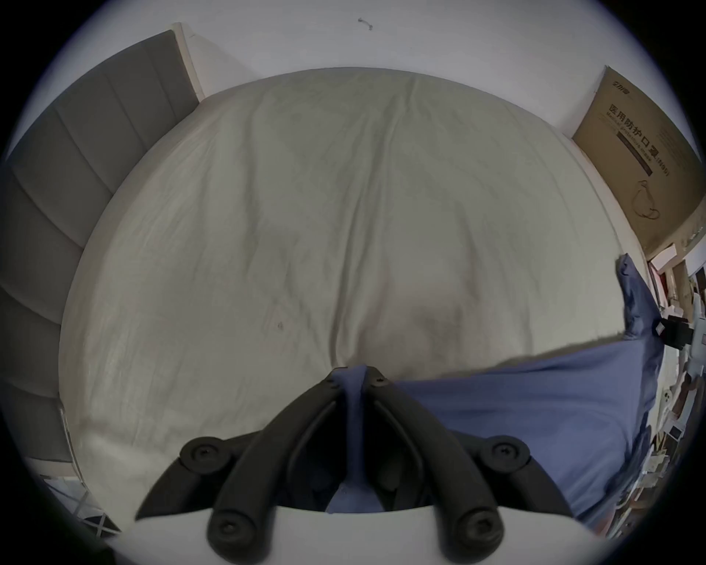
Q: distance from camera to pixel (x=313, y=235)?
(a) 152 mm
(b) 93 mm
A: a
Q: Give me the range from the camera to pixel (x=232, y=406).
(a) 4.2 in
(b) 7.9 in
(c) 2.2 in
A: a
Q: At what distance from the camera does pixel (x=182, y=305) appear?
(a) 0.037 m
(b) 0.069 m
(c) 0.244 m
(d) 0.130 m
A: d
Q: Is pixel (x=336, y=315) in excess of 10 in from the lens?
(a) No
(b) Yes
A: a
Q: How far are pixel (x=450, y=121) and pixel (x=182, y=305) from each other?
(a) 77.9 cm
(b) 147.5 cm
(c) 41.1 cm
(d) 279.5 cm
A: c
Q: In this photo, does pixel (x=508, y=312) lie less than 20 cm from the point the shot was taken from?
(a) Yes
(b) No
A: a
